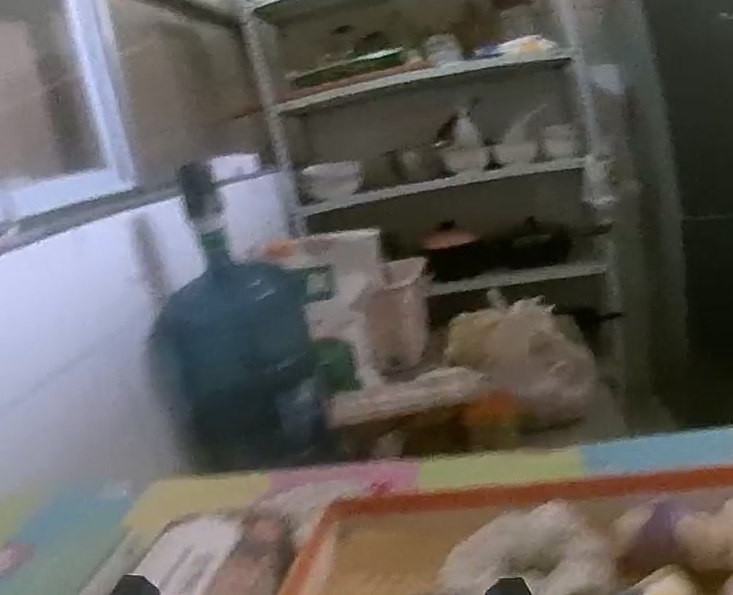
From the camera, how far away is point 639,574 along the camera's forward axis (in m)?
0.274

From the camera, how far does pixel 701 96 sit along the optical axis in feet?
5.069

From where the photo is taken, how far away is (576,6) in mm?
2002

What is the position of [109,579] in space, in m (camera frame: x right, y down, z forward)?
(-0.142, 0.151, 0.290)

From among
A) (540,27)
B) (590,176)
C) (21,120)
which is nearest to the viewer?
(21,120)

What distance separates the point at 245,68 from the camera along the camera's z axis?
7.392 ft

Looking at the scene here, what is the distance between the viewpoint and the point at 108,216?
3.303 ft

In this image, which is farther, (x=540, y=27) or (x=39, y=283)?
(x=540, y=27)

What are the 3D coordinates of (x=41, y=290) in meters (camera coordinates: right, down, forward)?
(-0.459, -0.027, 0.793)

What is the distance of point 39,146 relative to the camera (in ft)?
3.271

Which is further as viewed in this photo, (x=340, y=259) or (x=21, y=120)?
(x=340, y=259)

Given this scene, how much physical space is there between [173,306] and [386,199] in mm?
1209

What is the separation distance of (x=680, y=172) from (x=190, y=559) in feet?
5.732

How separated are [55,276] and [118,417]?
247 millimetres

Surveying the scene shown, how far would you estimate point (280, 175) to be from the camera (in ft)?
6.469

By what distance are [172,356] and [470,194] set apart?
136.1 cm

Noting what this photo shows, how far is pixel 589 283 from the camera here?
197.6 centimetres

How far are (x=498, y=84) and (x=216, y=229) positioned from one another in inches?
54.76

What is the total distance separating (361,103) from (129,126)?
43.02 inches

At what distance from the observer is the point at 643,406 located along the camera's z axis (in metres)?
2.082

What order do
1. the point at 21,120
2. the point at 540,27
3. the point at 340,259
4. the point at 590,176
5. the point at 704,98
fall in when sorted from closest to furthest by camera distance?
the point at 21,120, the point at 340,259, the point at 704,98, the point at 590,176, the point at 540,27

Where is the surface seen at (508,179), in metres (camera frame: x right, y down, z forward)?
(0.492, -0.424, 2.099)

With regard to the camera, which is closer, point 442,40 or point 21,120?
point 21,120
